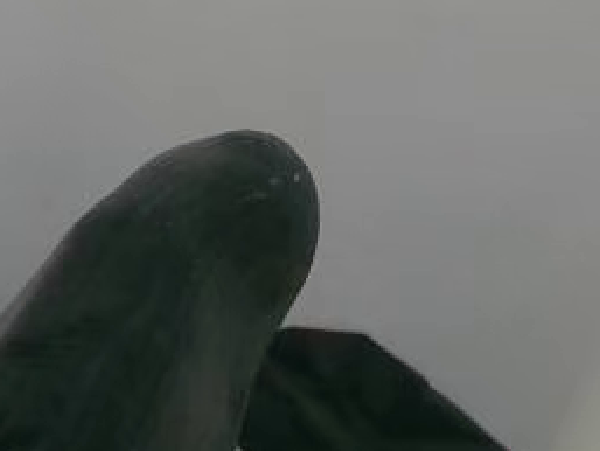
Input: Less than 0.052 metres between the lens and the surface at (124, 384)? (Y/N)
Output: N.
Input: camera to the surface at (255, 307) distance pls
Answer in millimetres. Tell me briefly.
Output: In camera coordinates, the surface at (255, 307) has a depth of 86 millimetres.
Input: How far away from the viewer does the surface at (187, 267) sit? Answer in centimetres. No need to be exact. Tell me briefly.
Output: The camera is separated from the surface at (187, 267) by 8 centimetres.
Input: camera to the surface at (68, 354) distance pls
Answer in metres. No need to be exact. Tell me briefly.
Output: The range from the camera to the surface at (68, 354) is 0.07 metres.
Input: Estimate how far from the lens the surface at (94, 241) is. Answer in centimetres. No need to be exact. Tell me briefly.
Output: The range from the camera to the surface at (94, 241) is 8 centimetres.
